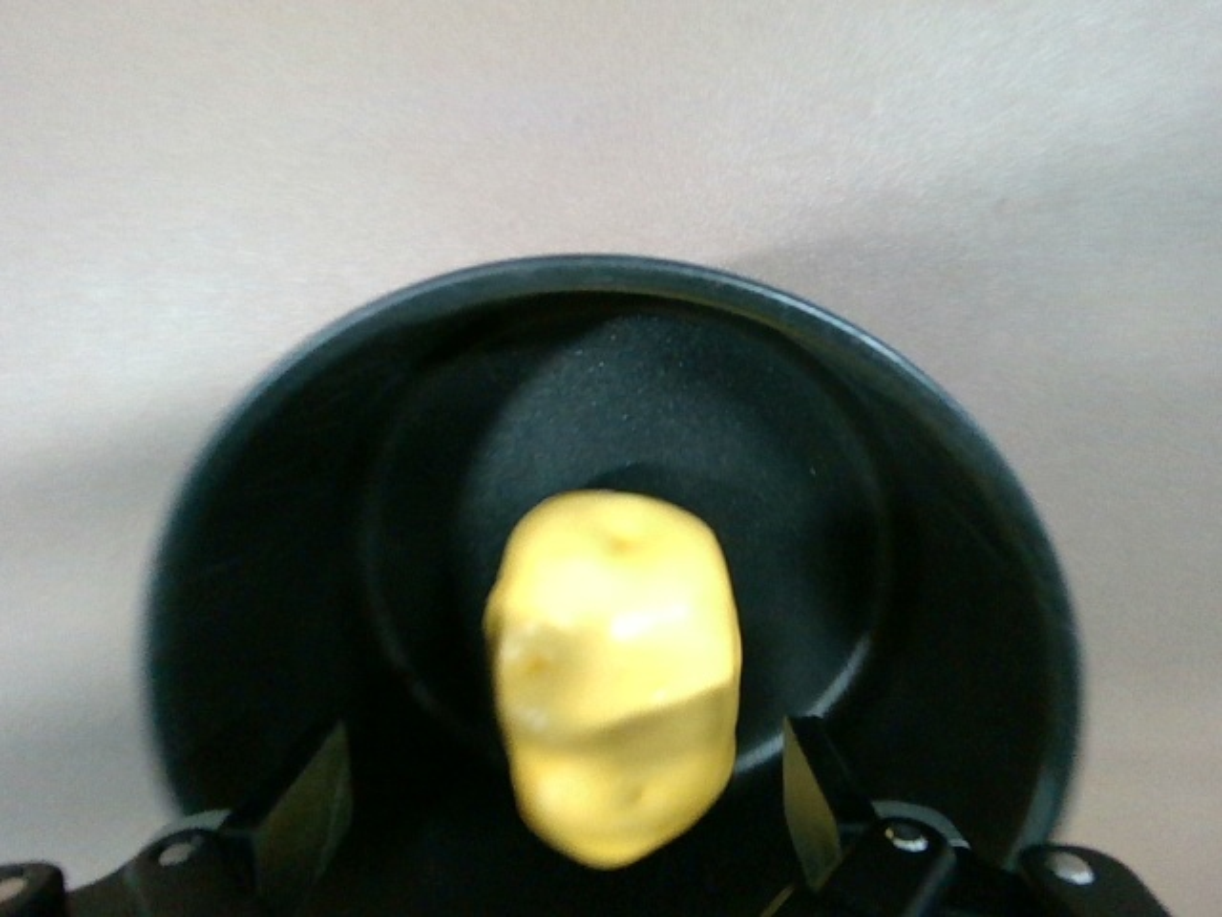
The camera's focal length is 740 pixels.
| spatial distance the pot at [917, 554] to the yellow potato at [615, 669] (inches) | 3.6 |
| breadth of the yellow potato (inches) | 2.2 |
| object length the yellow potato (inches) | 3.4 |
